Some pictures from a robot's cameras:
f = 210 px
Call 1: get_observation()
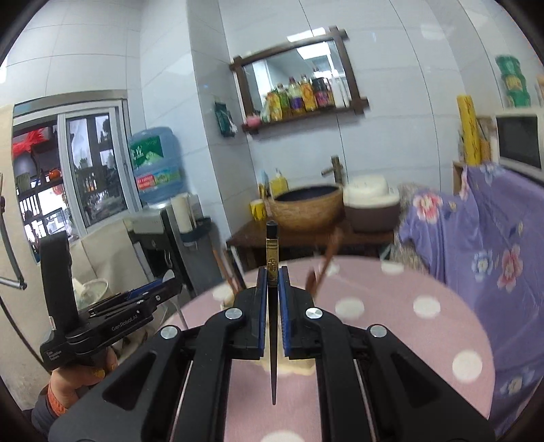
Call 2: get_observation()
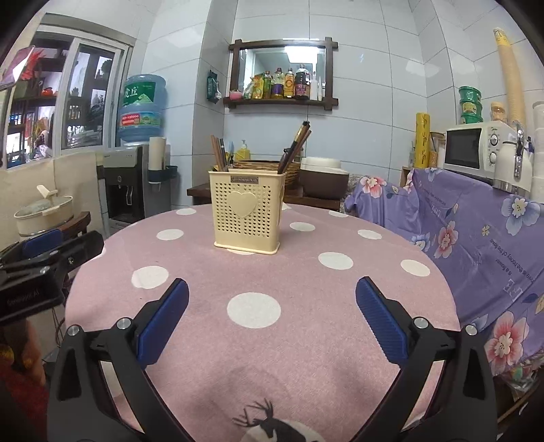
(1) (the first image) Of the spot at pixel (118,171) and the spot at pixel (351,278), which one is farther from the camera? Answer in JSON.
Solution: {"answer": "spot at pixel (118,171)"}
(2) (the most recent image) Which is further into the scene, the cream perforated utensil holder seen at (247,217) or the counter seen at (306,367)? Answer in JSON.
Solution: {"answer": "cream perforated utensil holder"}
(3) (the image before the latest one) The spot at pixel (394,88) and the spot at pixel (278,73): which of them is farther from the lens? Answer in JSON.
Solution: {"answer": "spot at pixel (278,73)"}
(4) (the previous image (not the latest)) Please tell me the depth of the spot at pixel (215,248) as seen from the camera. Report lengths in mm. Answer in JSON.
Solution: {"answer_mm": 1197}
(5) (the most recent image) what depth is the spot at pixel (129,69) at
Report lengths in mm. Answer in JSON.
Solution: {"answer_mm": 854}
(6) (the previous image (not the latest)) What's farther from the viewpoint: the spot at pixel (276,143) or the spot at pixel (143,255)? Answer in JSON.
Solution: {"answer": "spot at pixel (276,143)"}
